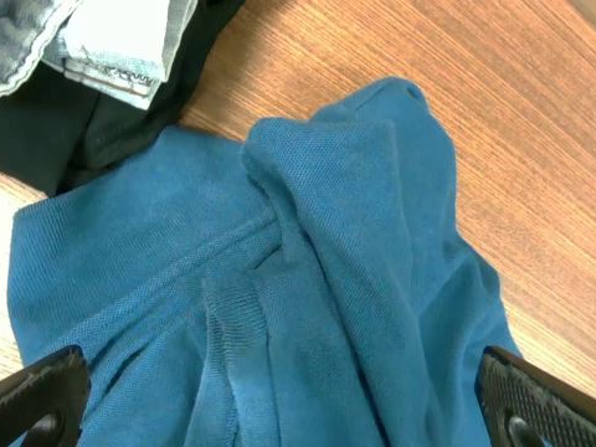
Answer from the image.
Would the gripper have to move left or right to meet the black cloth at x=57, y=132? left
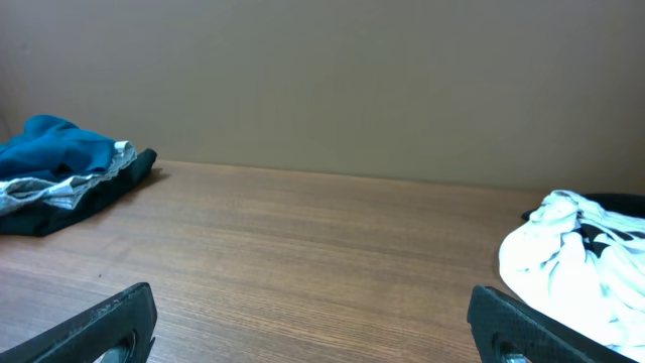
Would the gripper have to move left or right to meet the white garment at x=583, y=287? right
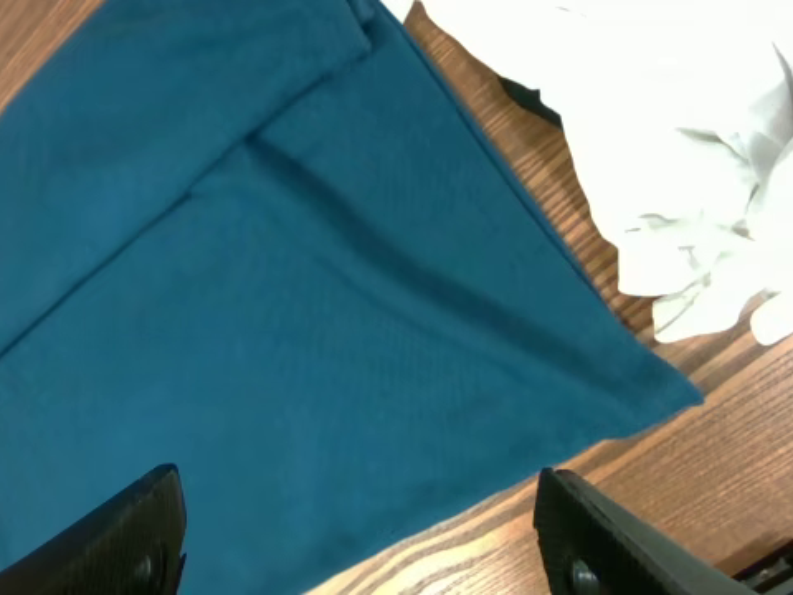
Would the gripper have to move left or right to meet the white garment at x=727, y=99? right
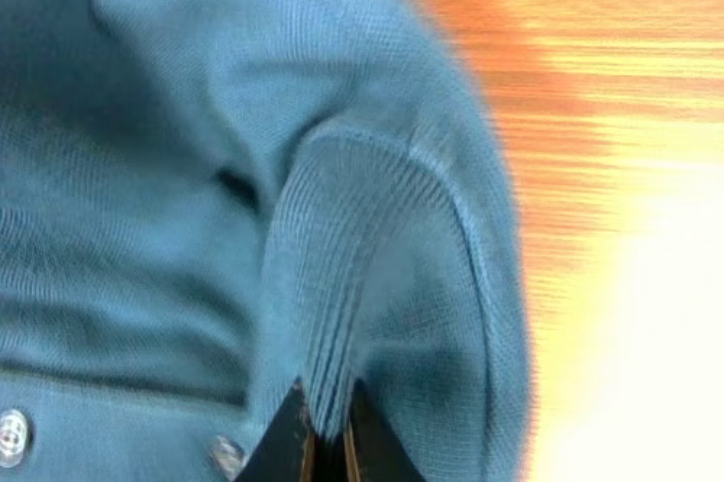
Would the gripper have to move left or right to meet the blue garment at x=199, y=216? left
